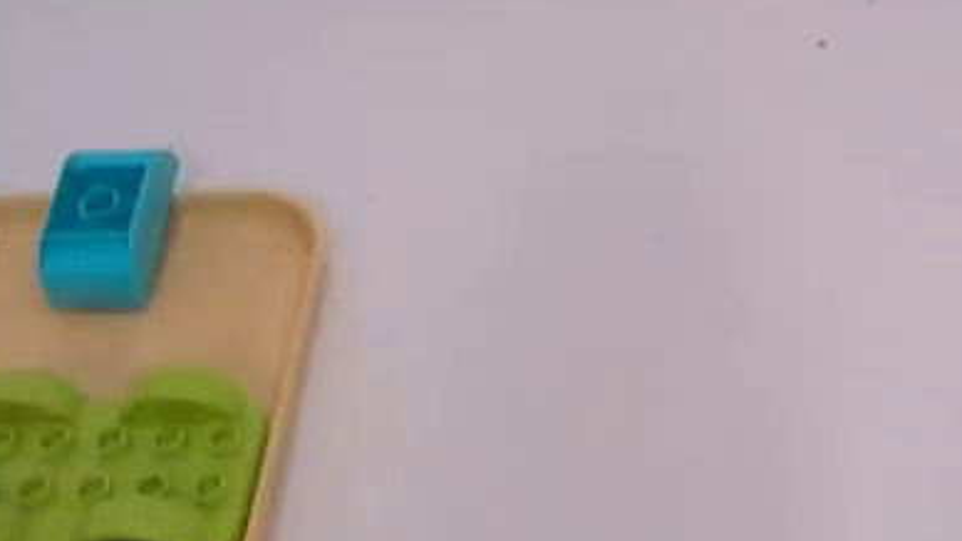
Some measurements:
Operator: Next: overall length of the blue block. Report lengths in cm.
Robot: 6 centimetres.
Operator: Find the depth of the blue block. Report lengths in cm.
Robot: 32 centimetres.
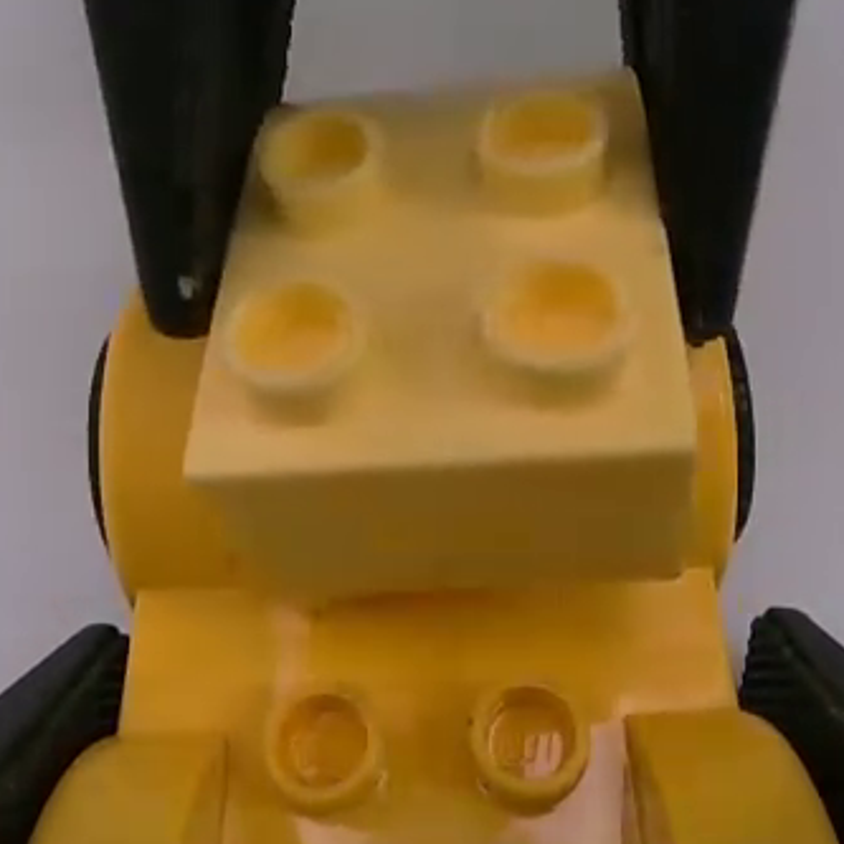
Operator: Find the depth of the pale yellow brick. Report lengths in cm.
Robot: 7 centimetres.
